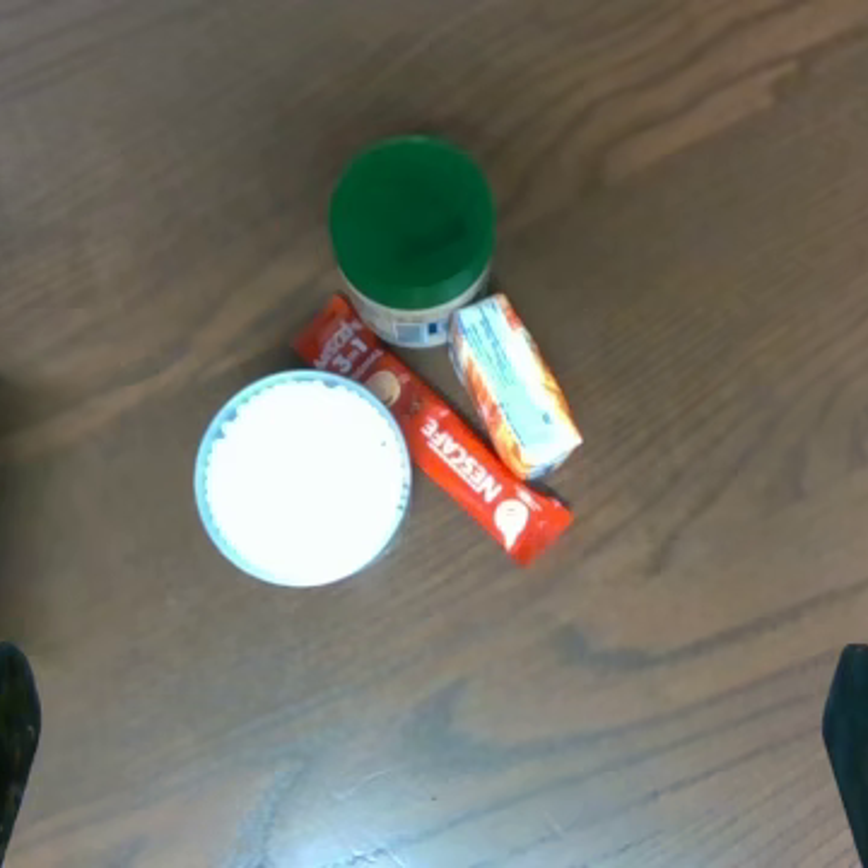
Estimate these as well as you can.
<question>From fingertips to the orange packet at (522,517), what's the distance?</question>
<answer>I'd put it at 26.1 centimetres.</answer>
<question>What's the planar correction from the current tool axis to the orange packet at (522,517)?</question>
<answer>Move 4.3 centimetres to the right and 11.0 centimetres down.</answer>
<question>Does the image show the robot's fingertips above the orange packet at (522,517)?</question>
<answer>No.</answer>
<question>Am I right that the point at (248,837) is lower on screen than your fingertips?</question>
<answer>Yes.</answer>
